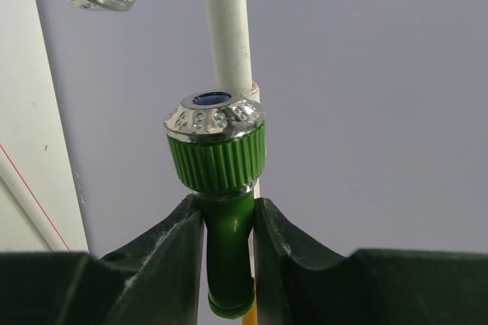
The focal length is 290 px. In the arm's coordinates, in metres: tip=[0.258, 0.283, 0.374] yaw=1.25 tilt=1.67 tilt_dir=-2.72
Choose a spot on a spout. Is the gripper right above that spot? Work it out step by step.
Spout: pixel (228, 233)
Where the gripper would land: left of the picture
Offset right in the picture ≈ 0.007 m
Offset up in the picture ≈ -0.031 m
Picture right, in the arm's axes = (cos(yaw), sin(yaw)) = (cos(1.25), sin(1.25)) = (0.315, 0.949)
Picture up, in the arm's axes = (-sin(yaw), cos(yaw)) = (-0.949, 0.315)
Move = offset right * picture right + offset up * picture up = 0.007 * (0.315, 0.949) + (-0.031) * (-0.949, 0.315) = (0.032, -0.003) m
Goal = tip + move = (0.258, 0.283) + (0.032, -0.003) = (0.290, 0.280) m
Distance to move = sqrt(0.032^2 + (-0.003)^2) = 0.032 m
Lined up (within 0.02 m)? 0.032 >= 0.02, so no
